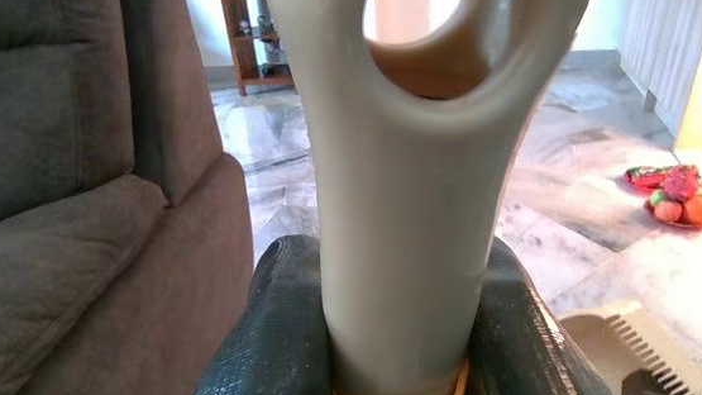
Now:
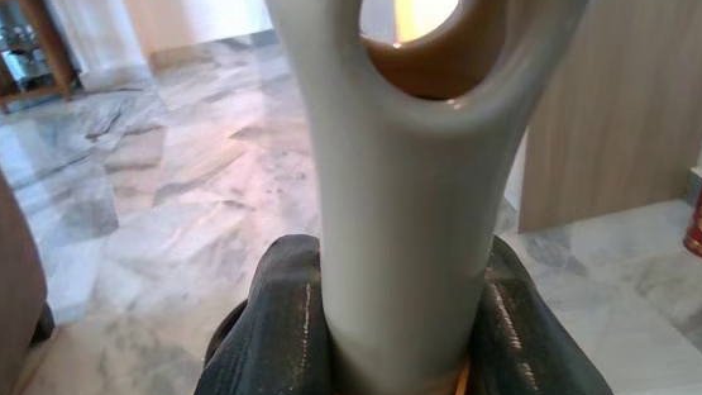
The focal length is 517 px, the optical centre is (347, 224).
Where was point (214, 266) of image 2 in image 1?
hidden
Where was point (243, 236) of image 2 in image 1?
hidden
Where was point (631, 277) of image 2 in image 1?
out of view
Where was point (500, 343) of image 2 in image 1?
on the gripper
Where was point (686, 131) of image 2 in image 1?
out of view
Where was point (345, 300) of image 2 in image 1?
on the gripper
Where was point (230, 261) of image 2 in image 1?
hidden
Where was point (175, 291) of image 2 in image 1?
hidden
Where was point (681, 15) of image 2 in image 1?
out of view
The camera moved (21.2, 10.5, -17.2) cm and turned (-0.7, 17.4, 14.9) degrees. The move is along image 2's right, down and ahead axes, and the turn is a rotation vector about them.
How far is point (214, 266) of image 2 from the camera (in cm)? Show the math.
In image 1: hidden, so can't triangulate
Depth ≈ 131.4 cm
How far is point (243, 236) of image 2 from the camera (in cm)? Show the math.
In image 1: hidden, so can't triangulate
Depth ≈ 140.1 cm
